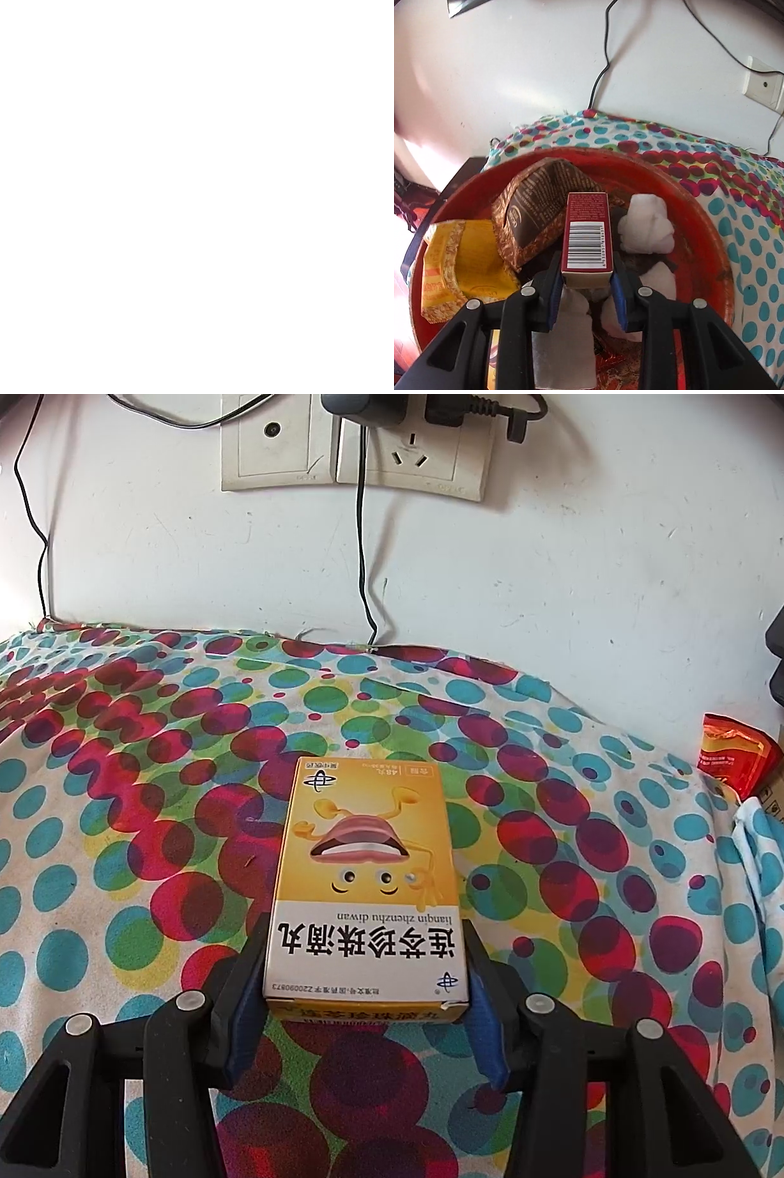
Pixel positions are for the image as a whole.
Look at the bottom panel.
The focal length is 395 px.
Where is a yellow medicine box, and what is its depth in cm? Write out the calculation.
Position in the image: (365, 879)
Edges: (275, 887), (458, 890)
Size in pixels = sqrt((458 - 275)^2 + (890 - 887)^2) = 183 px
True size: about 5.1 cm
Depth = focal length * true size / size in pixels = 395 * 5.1 / 183 = 11.0 cm
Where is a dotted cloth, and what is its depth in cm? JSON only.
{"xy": [46, 842], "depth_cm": 14.7}
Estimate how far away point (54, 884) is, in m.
0.134
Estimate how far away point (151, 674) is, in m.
0.238
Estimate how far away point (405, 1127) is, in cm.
9.4
